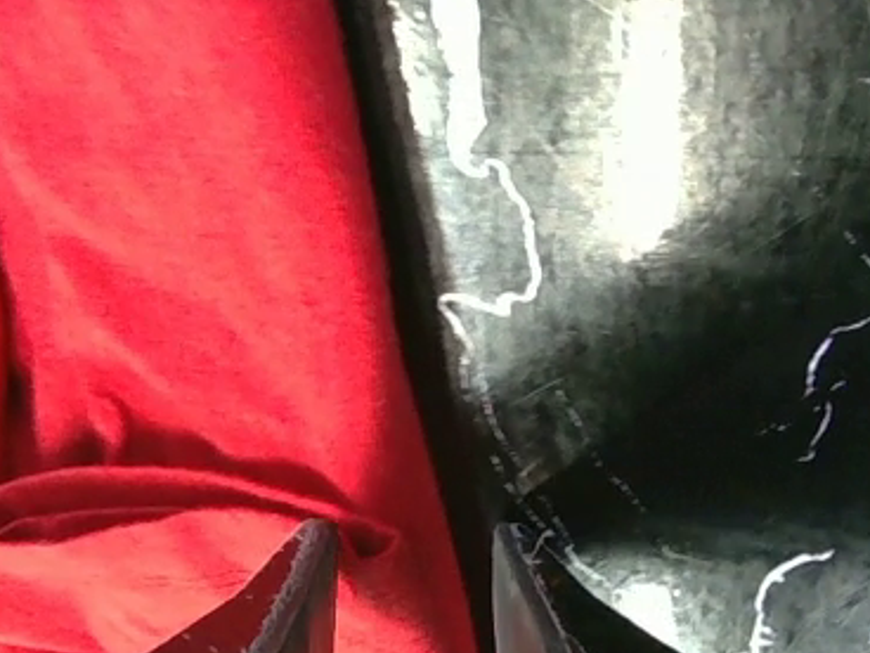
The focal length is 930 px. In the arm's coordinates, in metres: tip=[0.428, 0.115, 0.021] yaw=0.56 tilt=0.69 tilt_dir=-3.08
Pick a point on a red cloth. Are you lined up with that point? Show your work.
Red cloth: pixel (13, 95)
Where the gripper would land, going straight down: (412, 540)
Gap right in the picture ≈ -0.086 m
Gap up in the picture ≈ 0.059 m
Picture right, in the arm's axes = (cos(yaw), sin(yaw)) = (cos(0.56), sin(0.56)) = (0.847, 0.531)
Picture up, in the arm's axes = (-sin(yaw), cos(yaw)) = (-0.531, 0.847)
Move = gap right × picture right + gap up × picture up = -0.086 × (0.847, 0.531) + 0.059 × (-0.531, 0.847) = (-0.104, 0.004) m
New position = tip + move = (0.428, 0.115) + (-0.104, 0.004) = (0.324, 0.119) m
Length of the move = √((-0.104)² + 0.004²) = 0.104 m
Lined up (within 0.02 m)? 0.104 ≥ 0.02, so no
